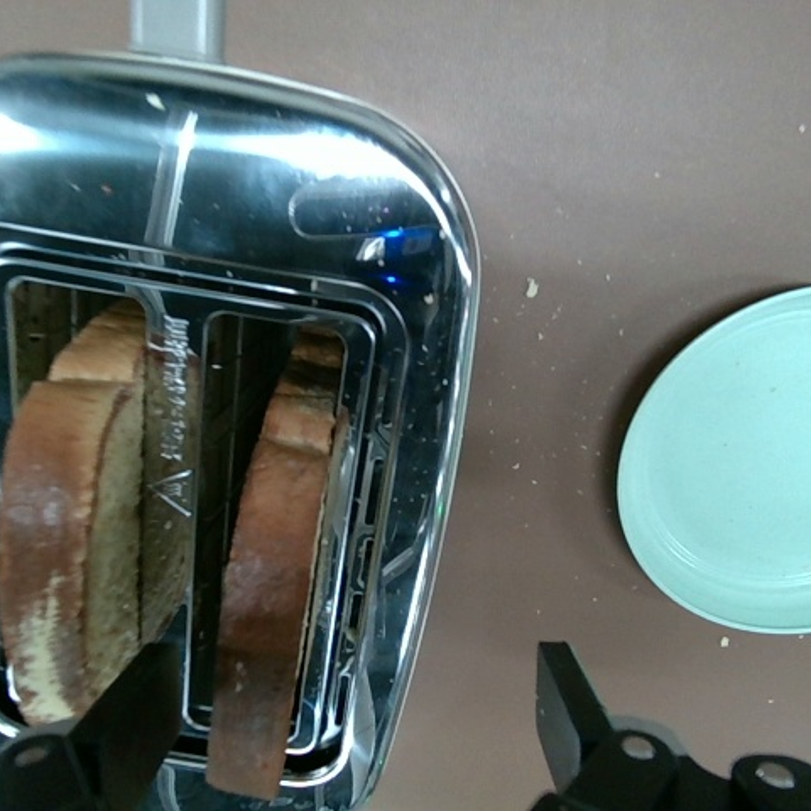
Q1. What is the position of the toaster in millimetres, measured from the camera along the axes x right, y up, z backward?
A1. (-36, 49, -155)

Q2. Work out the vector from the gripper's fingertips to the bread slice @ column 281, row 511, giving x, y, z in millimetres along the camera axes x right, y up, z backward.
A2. (-17, 40, 15)

